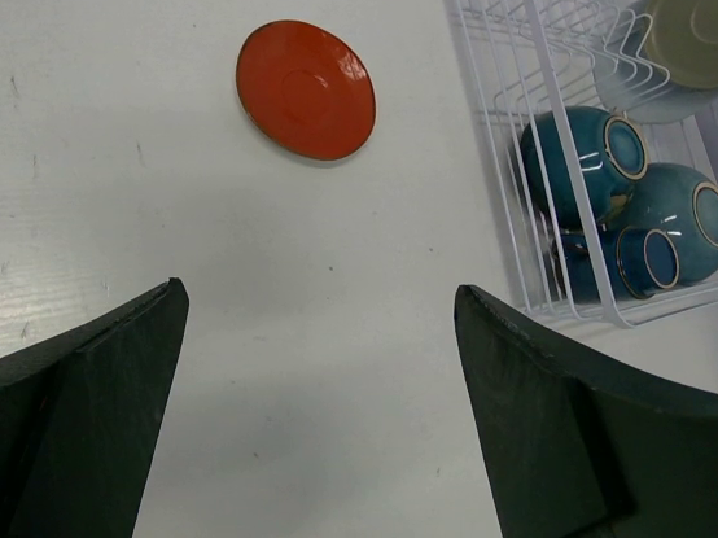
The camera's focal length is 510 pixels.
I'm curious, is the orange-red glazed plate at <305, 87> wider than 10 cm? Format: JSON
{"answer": true}

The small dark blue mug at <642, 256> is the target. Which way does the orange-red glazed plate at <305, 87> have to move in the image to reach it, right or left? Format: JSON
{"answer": "right"}

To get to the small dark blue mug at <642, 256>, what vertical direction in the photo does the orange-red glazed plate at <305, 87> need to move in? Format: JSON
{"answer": "down"}

